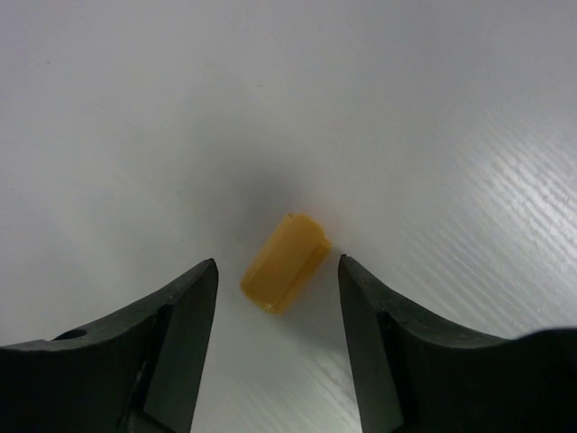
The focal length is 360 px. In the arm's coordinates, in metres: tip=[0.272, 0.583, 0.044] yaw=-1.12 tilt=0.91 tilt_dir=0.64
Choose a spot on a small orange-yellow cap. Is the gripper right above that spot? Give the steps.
Small orange-yellow cap: pixel (286, 263)
Going straight down, the gripper lands at: (277, 265)
Gap right in the image ≈ 0.005 m
Gap up in the image ≈ 0.002 m
Image right, in the arm's axes = (cos(yaw), sin(yaw)) = (cos(-1.12), sin(-1.12)) = (0.436, -0.900)
Image up, in the arm's axes = (-sin(yaw), cos(yaw)) = (0.900, 0.436)
Move = gap right × image right + gap up × image up = 0.005 × (0.436, -0.900) + 0.002 × (0.900, 0.436) = (0.004, -0.004) m
New position = tip + move = (0.272, 0.583) + (0.004, -0.004) = (0.276, 0.579) m
Length of the move = √(0.004² + (-0.004)²) = 0.006 m
Lined up (within 0.02 m)? 0.006 < 0.02, so yes
